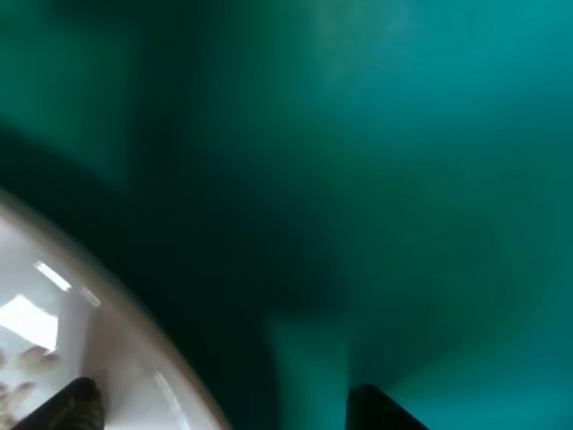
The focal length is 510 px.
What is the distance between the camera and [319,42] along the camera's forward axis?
0.254 ft

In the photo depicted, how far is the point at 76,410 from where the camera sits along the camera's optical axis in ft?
0.250

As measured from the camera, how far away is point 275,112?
8.0cm

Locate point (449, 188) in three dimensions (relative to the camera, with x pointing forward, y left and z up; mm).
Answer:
(89, -27, 4)

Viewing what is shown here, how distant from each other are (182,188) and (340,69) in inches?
1.22

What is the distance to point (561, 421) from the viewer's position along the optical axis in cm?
11.0

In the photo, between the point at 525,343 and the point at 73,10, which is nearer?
the point at 73,10

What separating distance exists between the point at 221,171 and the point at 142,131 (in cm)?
1.4

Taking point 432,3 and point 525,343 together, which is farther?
point 525,343

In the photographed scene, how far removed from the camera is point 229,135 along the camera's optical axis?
3.16 inches

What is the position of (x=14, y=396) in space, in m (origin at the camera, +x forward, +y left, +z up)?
(0.082, 0.047, -0.032)

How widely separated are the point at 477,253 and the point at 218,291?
47mm

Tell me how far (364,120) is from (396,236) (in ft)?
0.071

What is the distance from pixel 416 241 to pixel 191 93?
0.151 feet

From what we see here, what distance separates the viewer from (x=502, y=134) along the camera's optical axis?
0.087 metres

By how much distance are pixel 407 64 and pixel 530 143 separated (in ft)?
0.084

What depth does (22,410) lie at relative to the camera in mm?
83

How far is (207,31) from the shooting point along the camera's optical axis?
0.075m

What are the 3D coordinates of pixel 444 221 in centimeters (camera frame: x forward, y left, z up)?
(9.1, -2.7, -0.1)

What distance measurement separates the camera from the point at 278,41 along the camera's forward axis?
7.6cm

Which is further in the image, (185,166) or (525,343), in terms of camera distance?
(525,343)
